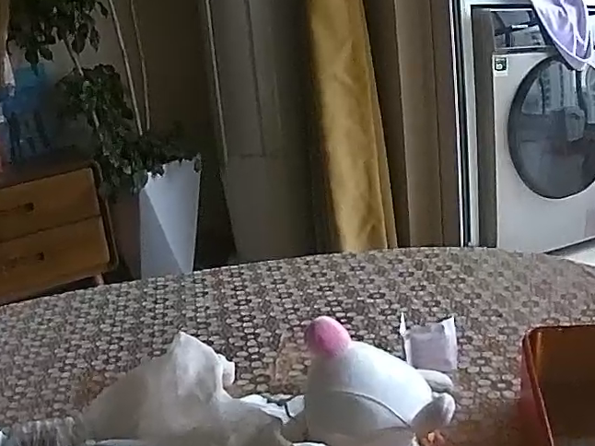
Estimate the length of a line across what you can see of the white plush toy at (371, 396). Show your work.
True size ≈ 9.8 cm
Edge pixels: (307, 377), (450, 420)
Size in the image = sqrt((450 - 307)^2 + (420 - 377)^2) = 149 px
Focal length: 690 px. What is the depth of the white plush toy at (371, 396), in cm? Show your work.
Distance = focal length * true size / size in the image = 690 * 9.8 / 149 = 45.4 cm
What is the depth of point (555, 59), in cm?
189.9
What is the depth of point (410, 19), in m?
1.67
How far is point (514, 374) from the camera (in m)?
0.57
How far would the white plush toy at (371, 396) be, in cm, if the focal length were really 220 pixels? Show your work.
Distance = focal length * true size / size in the image = 220 * 9.8 / 149 = 14.5 cm
